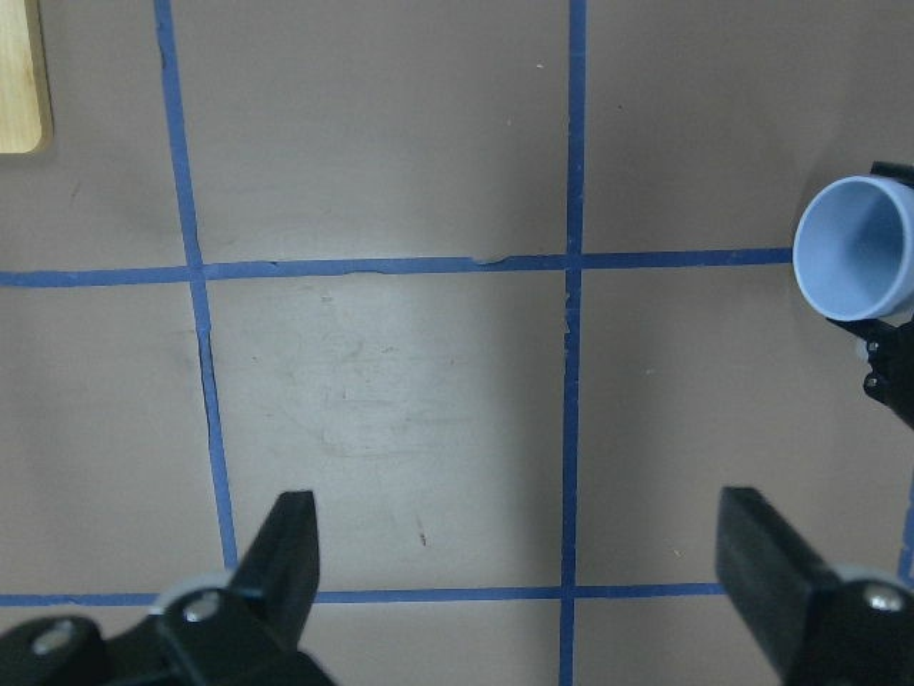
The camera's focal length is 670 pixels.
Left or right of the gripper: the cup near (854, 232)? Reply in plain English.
To reach the cup near (854, 232), the hand has to go right.

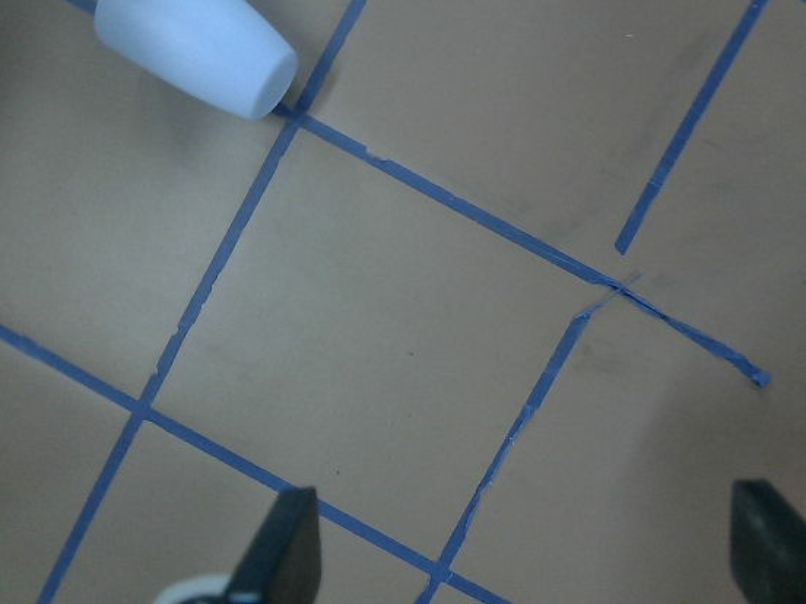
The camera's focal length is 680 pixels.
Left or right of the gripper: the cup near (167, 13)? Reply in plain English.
To reach the cup near (167, 13), the hand has to go left.

